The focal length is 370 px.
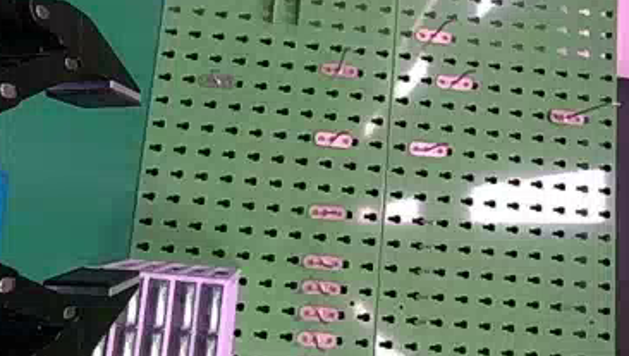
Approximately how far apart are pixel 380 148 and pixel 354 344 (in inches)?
15.58

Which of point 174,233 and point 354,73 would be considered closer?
point 174,233

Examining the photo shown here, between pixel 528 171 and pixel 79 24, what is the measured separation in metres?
0.861

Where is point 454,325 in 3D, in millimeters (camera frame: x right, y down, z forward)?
(283, 300, 755)

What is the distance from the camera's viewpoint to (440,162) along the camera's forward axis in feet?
2.576

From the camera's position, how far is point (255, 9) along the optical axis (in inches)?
31.18

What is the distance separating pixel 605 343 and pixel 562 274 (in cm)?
15.9

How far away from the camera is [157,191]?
727mm

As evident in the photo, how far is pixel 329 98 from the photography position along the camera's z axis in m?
0.781

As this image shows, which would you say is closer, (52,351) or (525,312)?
(52,351)

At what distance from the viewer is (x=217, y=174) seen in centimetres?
74.2

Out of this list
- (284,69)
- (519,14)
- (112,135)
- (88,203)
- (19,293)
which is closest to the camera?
(19,293)

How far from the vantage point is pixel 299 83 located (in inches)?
30.68

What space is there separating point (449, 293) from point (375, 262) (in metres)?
0.162

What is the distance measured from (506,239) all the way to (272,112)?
54.9 centimetres

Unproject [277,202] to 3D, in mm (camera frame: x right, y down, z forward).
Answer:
(-75, 49, 745)

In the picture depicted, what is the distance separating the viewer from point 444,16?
827mm

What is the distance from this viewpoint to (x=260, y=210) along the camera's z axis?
2.429 ft

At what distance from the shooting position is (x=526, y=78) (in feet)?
2.707

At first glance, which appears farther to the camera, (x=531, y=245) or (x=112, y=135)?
(x=531, y=245)

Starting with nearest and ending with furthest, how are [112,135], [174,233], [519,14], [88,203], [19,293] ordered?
[19,293]
[88,203]
[112,135]
[174,233]
[519,14]

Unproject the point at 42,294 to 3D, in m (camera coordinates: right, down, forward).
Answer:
(-0.079, 0.034, 0.102)

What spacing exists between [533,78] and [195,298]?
2.678ft
